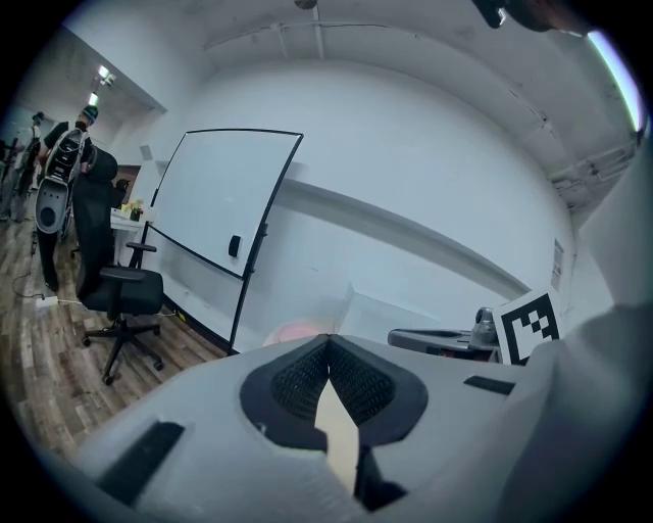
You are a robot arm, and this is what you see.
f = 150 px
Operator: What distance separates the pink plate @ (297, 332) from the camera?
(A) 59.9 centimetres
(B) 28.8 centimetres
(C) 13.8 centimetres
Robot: A
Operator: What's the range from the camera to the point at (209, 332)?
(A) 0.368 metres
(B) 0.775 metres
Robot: B
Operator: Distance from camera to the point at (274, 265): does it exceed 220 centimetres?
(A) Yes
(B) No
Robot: B
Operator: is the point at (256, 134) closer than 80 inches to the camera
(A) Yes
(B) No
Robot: A
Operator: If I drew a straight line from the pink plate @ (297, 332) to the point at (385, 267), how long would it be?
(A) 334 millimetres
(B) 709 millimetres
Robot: B
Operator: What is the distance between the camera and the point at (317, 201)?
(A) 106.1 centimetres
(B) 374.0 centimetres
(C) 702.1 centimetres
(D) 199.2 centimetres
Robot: A
